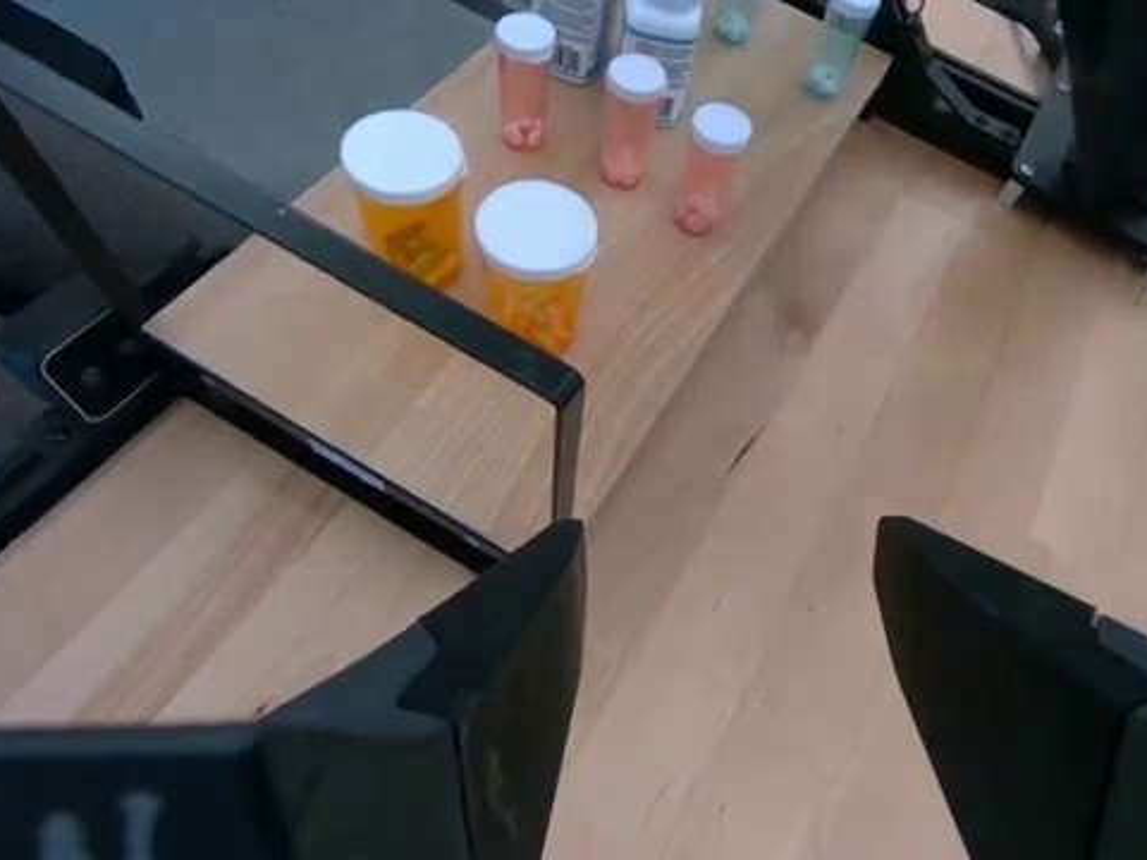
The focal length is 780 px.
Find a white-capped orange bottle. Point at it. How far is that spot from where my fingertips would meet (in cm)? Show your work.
Where the fingertips would meet: at (749, 556), depth ≈ 10.9 cm
White-capped orange bottle: at (718, 123), depth ≈ 34.4 cm
Ahead = object depth - fingertip depth = 34.4 - 10.9 = 23.5 cm
Right of the fingertips ≈ 0.9 cm
Down from the fingertips ≈ -15.3 cm
Distance = √(ahead² + right² + down²) = √(23.5² + 0.9² + (-15.3)²) = 28.1 cm
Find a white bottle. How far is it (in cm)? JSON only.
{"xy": [660, 34], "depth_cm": 37.7}
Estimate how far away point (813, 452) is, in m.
0.394
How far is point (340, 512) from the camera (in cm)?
33.9
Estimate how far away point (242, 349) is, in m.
0.317
